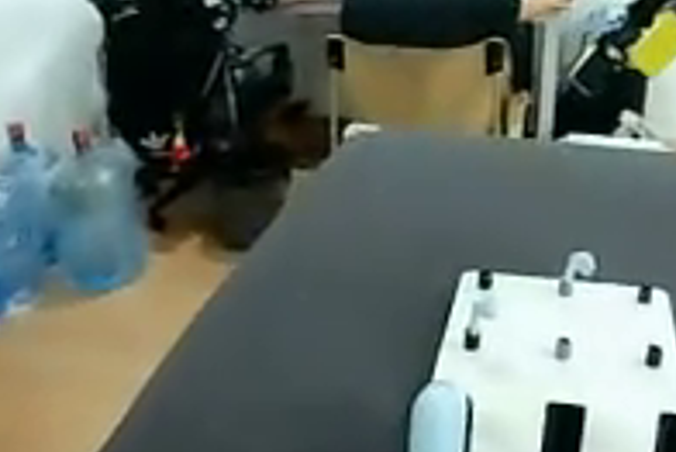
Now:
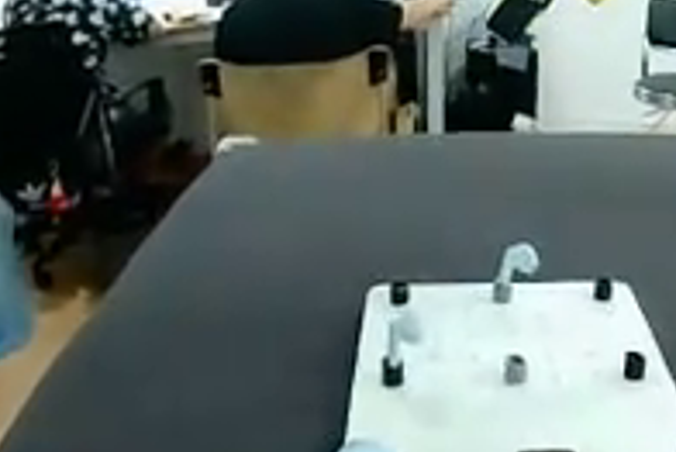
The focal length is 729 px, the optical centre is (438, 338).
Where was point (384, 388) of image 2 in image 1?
[464, 349]
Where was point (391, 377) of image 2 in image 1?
[470, 343]
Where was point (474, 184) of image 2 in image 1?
[559, 193]
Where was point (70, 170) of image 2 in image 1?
[193, 124]
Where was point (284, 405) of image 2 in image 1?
[388, 355]
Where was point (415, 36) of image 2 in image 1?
[533, 27]
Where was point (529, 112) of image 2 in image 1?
[637, 110]
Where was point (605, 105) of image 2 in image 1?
out of view
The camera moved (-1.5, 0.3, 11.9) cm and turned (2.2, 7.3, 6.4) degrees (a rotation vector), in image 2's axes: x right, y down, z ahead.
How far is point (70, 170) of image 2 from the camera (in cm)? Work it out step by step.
In image 1: (193, 124)
Lens distortion: too large to triangulate
Depth by eye ≈ 188.1 cm
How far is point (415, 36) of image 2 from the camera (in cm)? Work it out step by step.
In image 1: (533, 27)
Lens distortion: too large to triangulate
Depth by eye ≈ 207.7 cm
